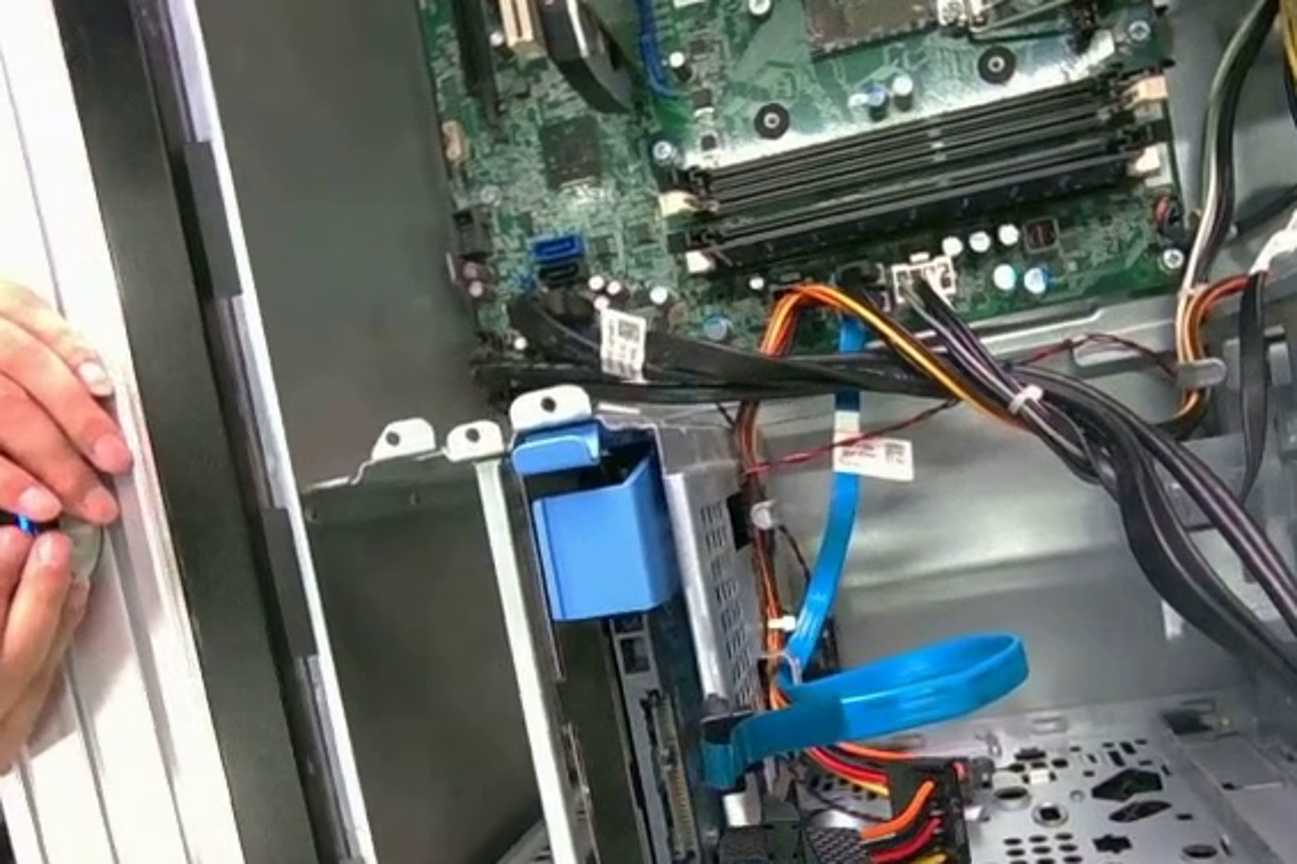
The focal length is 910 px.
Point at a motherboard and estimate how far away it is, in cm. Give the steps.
Location: (684, 140)
Endpoints: (448, 158), (1167, 124)
Size in pixels = sqrt((1167 - 448)^2 + (158 - 124)^2) = 720 px
Actual size: about 24.1 cm
Depth = focal length * actual size / size in pixels = 910 * 24.1 / 720 = 30.5 cm
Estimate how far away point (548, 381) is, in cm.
28.1
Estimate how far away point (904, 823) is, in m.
0.190
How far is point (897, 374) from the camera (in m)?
0.262
